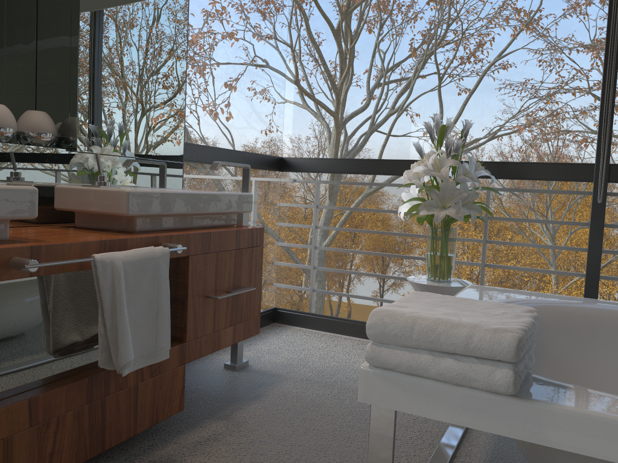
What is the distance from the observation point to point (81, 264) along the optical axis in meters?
1.51

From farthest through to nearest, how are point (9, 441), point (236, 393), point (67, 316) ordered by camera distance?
point (236, 393) → point (67, 316) → point (9, 441)

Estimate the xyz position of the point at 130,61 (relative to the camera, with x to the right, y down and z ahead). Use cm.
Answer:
(-73, -68, 219)

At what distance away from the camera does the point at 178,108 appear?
8.19ft

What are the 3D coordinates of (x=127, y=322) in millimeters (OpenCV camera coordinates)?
(-519, 275, 1531)

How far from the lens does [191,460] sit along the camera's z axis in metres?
1.71

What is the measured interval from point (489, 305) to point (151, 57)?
69.6 inches

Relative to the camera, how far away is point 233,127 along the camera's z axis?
5.33 metres

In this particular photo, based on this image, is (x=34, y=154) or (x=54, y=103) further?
(x=54, y=103)

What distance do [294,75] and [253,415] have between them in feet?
57.3

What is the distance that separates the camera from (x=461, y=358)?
1072 millimetres

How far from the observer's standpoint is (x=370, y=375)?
1.17m

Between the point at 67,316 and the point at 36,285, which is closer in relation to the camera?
the point at 36,285

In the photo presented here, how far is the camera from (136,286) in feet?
5.17

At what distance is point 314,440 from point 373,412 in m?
0.81

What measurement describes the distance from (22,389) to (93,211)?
610 mm

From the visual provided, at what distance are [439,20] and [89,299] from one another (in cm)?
1497

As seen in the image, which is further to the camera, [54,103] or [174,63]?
[174,63]

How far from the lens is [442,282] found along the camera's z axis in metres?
2.50

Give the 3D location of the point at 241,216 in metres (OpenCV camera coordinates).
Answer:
(-0.32, -0.05, 2.55)

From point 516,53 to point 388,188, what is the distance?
165 centimetres

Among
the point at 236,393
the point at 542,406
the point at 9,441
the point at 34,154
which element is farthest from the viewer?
the point at 236,393

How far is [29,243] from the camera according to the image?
1.40m
